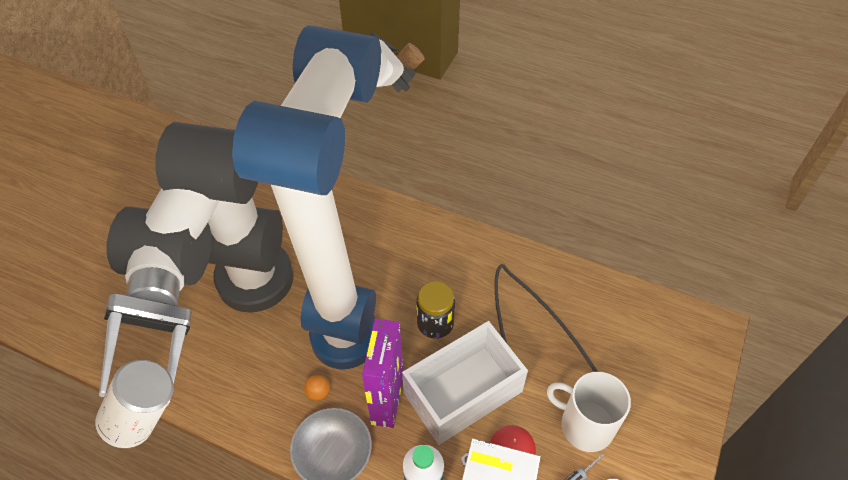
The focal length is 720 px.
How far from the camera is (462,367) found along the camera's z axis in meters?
1.23

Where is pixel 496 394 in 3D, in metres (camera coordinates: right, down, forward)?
(0.114, 0.244, 1.140)

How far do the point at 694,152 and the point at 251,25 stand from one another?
5.878 ft

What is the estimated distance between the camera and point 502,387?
1.13m

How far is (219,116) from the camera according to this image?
8.682 feet

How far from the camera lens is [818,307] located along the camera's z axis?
2.17m

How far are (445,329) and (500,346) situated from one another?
0.11 m

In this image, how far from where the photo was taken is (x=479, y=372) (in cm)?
122.8

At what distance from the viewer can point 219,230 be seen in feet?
3.75

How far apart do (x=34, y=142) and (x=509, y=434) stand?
3.854 feet

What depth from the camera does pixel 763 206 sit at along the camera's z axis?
238.8 centimetres

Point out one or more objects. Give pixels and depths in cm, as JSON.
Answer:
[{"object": "bin", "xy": [463, 382], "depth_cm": 121.8}]

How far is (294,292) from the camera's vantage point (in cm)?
132.6

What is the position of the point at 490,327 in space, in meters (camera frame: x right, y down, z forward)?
(0.109, 0.144, 1.187)

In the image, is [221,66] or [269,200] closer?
[269,200]

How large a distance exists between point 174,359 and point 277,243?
0.31 meters

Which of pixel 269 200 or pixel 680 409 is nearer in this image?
pixel 680 409

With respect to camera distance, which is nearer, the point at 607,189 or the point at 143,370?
the point at 143,370
